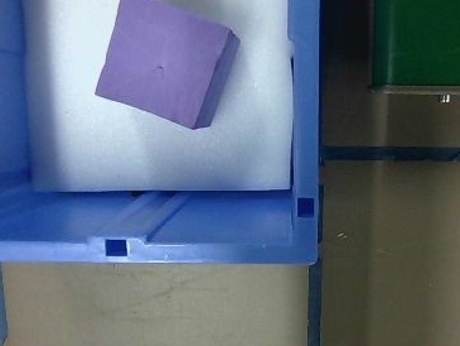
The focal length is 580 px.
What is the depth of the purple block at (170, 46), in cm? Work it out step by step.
Physical span ≈ 5.8 cm
Edges: (147, 111), (183, 10)
Span in pixels = √((183 - 147)² + (111 - 10)²) = 107 px
Depth = focal length · physical span / span in pixels = 580 · 5.8 / 107 = 31.4 cm
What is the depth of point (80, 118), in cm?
38.2
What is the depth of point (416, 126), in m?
0.421
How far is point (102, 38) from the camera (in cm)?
37.3
